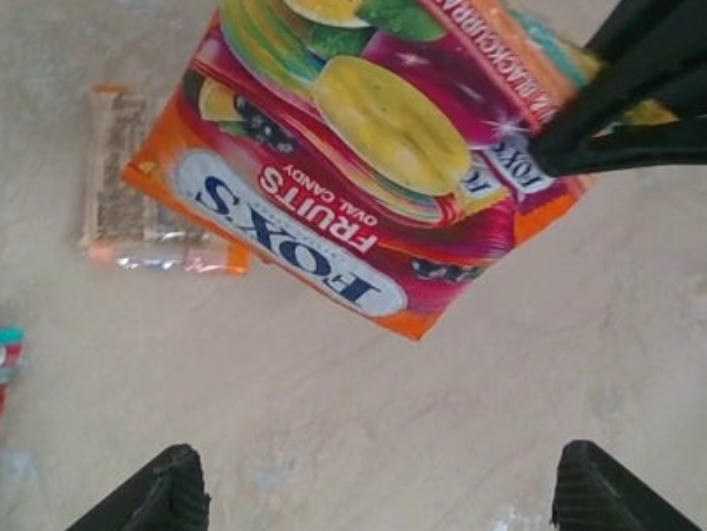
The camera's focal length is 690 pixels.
pixel x=268, y=486 distance to camera - 32.6 centimetres
pixel x=447, y=380 z distance from camera - 37.0 centimetres
pixel x=560, y=81 depth value - 18.1 centimetres
pixel x=412, y=394 camera distance - 36.2 centimetres
pixel x=340, y=273 depth - 24.4 centimetres
pixel x=586, y=507 camera distance - 8.5 centimetres
